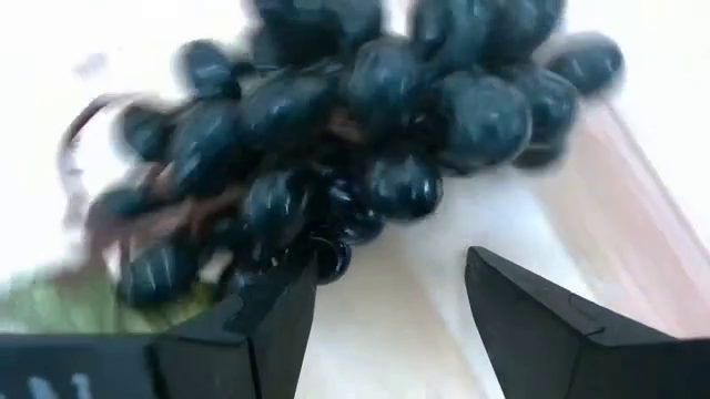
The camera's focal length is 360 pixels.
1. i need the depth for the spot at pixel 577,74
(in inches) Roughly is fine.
4
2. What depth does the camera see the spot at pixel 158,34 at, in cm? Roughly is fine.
13
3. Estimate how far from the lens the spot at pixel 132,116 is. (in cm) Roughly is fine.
9
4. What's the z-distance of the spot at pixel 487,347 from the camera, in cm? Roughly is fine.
9
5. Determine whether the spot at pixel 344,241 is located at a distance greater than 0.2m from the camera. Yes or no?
no
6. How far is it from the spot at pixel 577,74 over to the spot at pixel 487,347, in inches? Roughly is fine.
3
